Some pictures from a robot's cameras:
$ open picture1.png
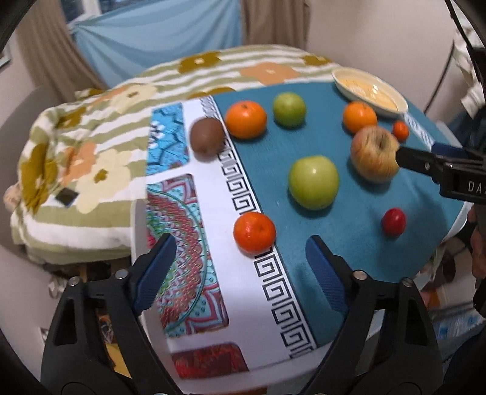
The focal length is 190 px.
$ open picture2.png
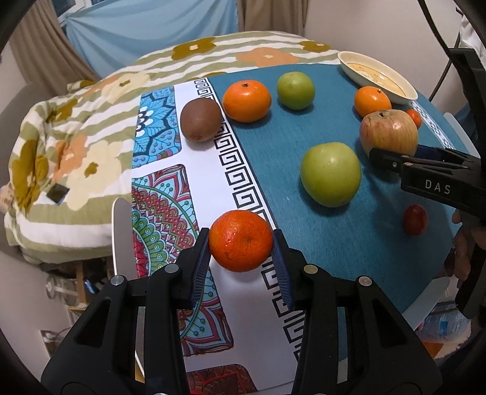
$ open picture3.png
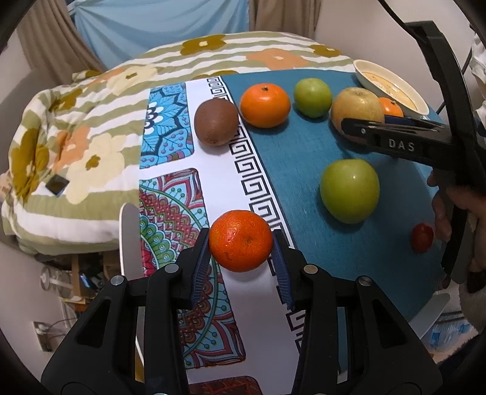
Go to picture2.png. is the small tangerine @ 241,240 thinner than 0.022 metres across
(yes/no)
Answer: No.
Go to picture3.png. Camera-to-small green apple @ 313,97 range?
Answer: Somewhere near 0.194 metres.
